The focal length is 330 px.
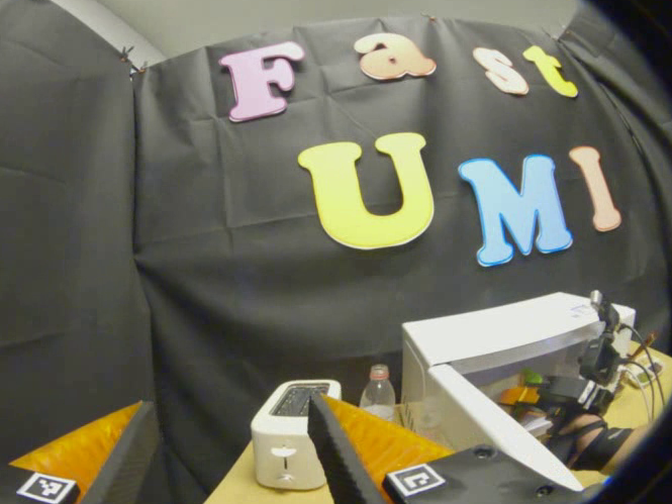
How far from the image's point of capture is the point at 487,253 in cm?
83.6

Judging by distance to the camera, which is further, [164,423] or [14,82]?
[164,423]

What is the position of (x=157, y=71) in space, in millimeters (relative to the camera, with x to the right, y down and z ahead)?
(-597, -798, 901)

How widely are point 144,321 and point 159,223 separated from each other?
0.314 metres

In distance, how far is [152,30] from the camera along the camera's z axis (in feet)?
5.118

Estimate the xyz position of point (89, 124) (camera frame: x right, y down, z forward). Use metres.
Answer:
(-0.627, -0.413, 0.618)

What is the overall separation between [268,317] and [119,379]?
1.344 feet

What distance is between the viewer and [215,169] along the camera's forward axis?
843mm

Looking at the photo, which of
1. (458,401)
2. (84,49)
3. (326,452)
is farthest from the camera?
(84,49)

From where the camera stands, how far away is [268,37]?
943 millimetres

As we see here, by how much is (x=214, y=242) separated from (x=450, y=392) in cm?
68.2

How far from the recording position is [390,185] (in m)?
0.852

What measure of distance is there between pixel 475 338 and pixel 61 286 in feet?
2.679

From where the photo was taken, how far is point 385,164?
0.860 meters

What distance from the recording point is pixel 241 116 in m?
0.889

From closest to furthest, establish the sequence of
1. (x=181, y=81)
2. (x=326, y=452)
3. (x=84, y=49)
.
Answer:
1. (x=326, y=452)
2. (x=84, y=49)
3. (x=181, y=81)

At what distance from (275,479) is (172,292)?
0.602m

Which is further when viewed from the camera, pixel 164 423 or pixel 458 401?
pixel 164 423

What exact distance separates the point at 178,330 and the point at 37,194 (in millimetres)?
543

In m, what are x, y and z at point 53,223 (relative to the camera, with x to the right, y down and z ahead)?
(-0.573, -0.074, 0.475)

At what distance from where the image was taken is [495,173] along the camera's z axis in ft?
2.841

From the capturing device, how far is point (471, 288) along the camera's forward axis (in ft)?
2.702

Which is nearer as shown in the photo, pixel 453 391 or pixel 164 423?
pixel 453 391
